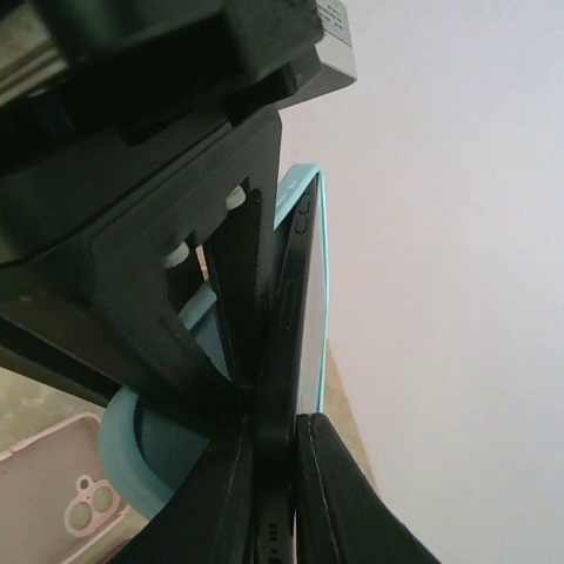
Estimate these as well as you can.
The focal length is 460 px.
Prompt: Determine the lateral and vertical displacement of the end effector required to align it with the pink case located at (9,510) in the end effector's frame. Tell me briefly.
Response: The gripper should go 6 inches left and 6 inches down.

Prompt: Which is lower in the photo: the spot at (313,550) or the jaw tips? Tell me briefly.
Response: The spot at (313,550) is lower in the photo.

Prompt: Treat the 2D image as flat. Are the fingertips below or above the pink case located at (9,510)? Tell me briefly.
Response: The fingertips appear above the pink case located at (9,510) in the 2D image.

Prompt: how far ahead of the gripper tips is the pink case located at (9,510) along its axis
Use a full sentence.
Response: The approach depth from the fingertips to the pink case located at (9,510) is about 4 inches.

